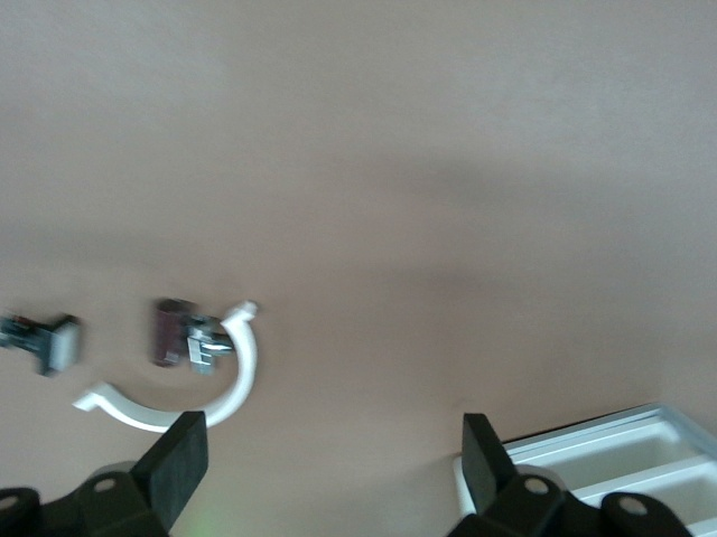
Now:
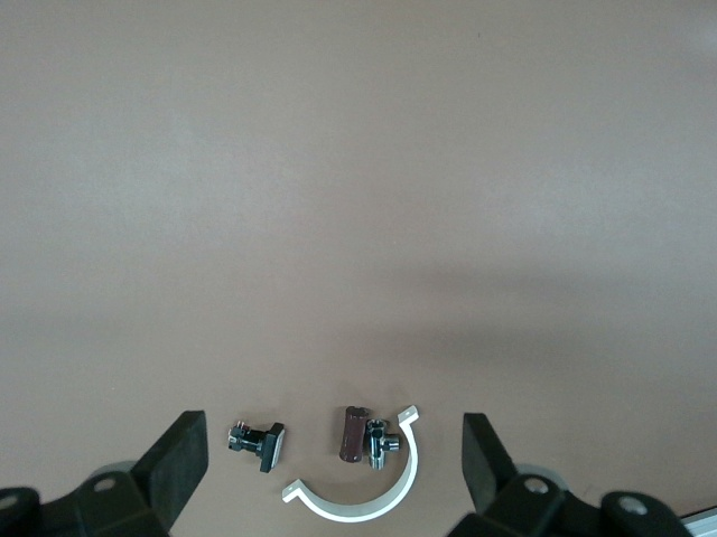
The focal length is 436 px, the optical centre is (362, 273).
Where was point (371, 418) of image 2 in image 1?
[194, 315]
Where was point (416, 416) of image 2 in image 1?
[255, 314]
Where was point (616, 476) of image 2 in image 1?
[494, 390]
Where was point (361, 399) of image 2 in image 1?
[180, 290]
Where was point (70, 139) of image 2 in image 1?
out of view
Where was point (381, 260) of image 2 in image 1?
[201, 97]
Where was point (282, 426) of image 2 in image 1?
[76, 320]
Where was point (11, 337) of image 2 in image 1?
out of view
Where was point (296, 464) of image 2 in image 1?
[100, 365]
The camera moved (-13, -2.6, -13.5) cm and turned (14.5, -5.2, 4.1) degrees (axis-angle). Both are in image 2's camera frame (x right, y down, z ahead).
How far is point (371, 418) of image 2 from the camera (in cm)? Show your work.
Match in image 1: (194, 315)
Lens distortion: small
Without the rotation = (194, 315) rotated by (-14.5, 5.2, -4.1) degrees = (237, 440)
Shift in x = 237 - 371 = -134 px
Pixels from centre = 237 - 362 = -125 px
Depth = (focal length * move right - pixels from centre * move ahead) / shift = (436 * (-13) - (-125) * (-13.5)) / (-134) = (-5668 - 1687.5) / (-134) = -7355.5 / (-134) = 54.9 cm
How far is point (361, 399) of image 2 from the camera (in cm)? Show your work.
Match in image 1: (180, 290)
Lens distortion: small
Without the rotation = (180, 290) rotated by (-14.5, 5.2, -4.1) degrees = (224, 414)
Shift in x = 224 - 361 = -137 px
Pixels from centre = 224 - 362 = -138 px
Depth = (focal length * move right - pixels from centre * move ahead) / shift = (436 * (-13) - (-138) * (-13.5)) / (-137) = (-5668 - 1863) / (-137) = -7531 / (-137) = 55.0 cm
